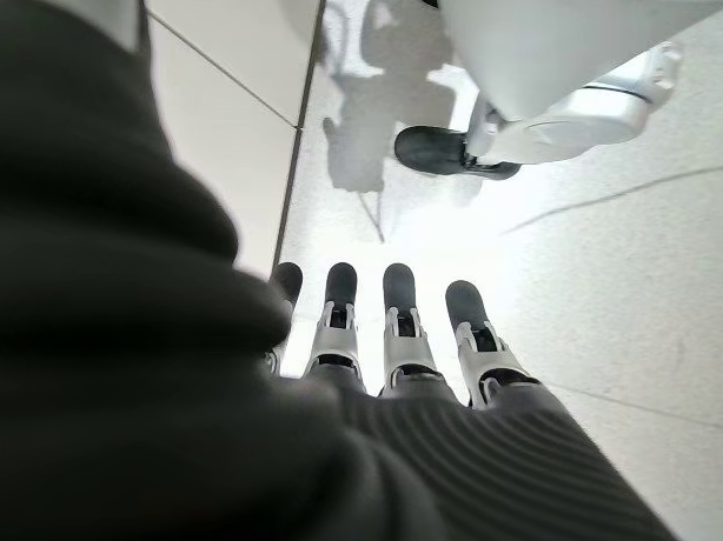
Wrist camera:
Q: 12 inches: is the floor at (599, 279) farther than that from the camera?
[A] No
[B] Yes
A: B
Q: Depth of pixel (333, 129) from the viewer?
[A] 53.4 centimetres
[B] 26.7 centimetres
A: A
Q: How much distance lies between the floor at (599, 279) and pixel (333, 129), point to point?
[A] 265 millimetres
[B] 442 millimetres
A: B
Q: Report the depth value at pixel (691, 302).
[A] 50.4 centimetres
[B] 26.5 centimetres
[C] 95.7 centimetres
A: A
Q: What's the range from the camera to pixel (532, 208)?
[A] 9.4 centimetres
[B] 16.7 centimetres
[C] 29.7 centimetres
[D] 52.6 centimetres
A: D
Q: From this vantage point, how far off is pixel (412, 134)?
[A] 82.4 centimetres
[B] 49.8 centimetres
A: B
